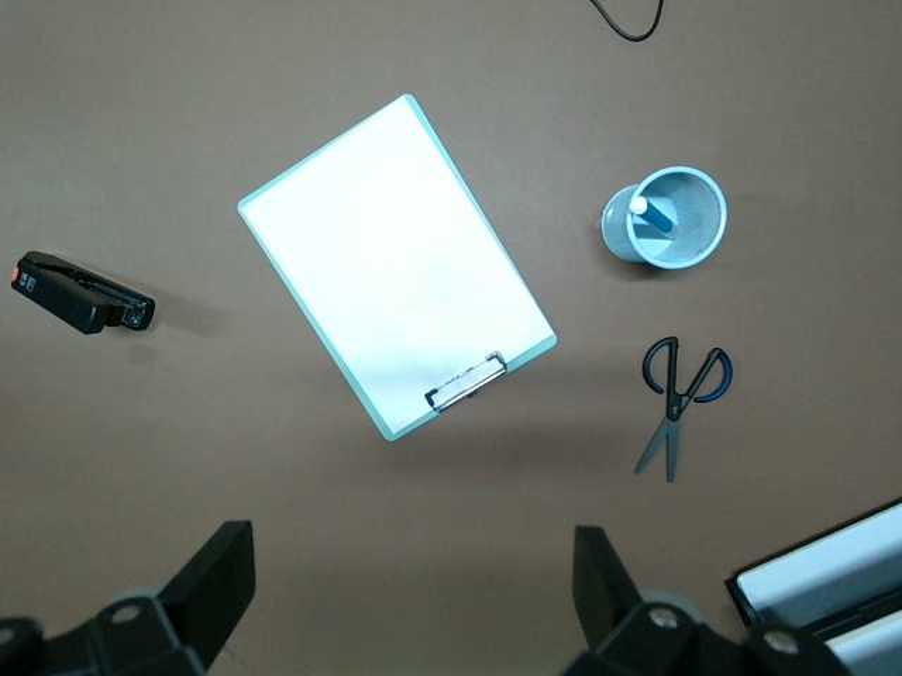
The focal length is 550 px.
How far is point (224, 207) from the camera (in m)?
0.587
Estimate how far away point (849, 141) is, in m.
0.565
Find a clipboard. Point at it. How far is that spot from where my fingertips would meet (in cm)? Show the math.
Where the fingertips would meet: pixel (418, 538), depth ≈ 16.4 cm
Clipboard: pixel (374, 231), depth ≈ 58.5 cm
Ahead = object depth - fingertip depth = 58.5 - 16.4 = 42.1 cm
Right of the fingertips ≈ -7.5 cm
Down from the fingertips ≈ -17.6 cm
Total distance = √(ahead² + right² + down²) = √(42.1² + (-7.5)² + (-17.6)²) = 46.2 cm
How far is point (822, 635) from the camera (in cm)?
51.0
